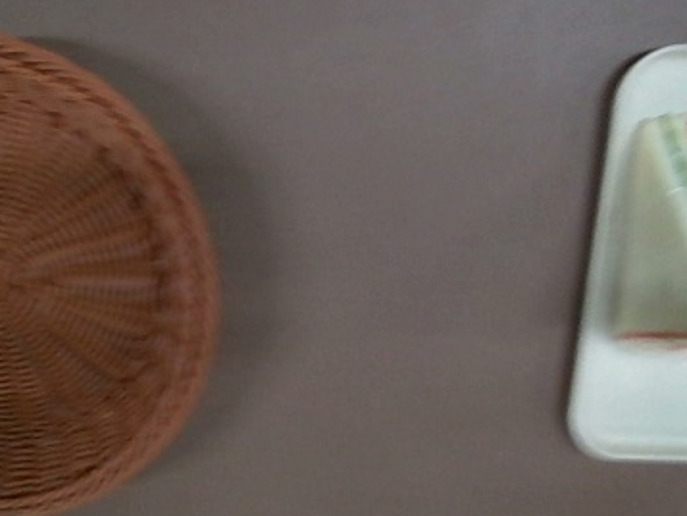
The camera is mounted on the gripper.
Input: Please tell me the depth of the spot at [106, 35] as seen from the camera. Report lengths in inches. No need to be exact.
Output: It's about 17 inches away.
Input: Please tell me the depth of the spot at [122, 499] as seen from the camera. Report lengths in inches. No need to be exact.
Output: It's about 20 inches away.
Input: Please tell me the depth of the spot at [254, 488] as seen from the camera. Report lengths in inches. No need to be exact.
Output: It's about 20 inches away.
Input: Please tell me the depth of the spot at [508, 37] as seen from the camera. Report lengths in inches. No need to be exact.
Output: It's about 18 inches away.
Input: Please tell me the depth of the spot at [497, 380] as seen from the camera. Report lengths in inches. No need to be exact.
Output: It's about 20 inches away.
